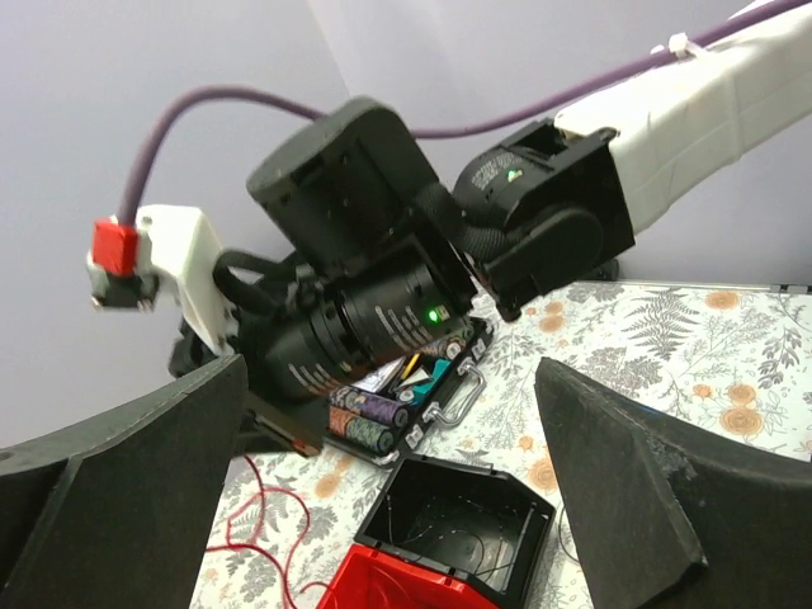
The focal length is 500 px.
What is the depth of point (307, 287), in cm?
25.6
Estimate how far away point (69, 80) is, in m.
0.618
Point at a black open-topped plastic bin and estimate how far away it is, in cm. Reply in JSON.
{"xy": [466, 523], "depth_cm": 58.0}
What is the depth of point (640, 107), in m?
0.225
